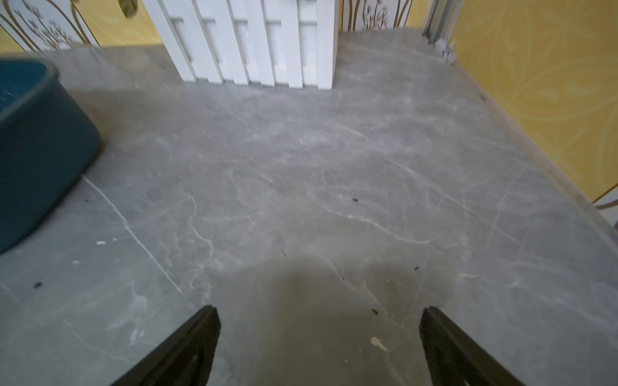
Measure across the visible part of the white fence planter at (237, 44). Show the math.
Physical size ≈ 20.5 cm
Endpoints: (164, 44), (336, 44)
Size in pixels = 336 - 164 = 172 px
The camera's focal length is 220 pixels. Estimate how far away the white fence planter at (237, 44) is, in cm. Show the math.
Distance = focal length * physical size / size in pixels = 220 * 20.5 / 172 = 26.2 cm
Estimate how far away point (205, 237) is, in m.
0.17
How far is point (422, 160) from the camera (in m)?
0.21
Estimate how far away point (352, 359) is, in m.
0.13
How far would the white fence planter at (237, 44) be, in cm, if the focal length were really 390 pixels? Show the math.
Distance = focal length * physical size / size in pixels = 390 * 20.5 / 172 = 46.5 cm
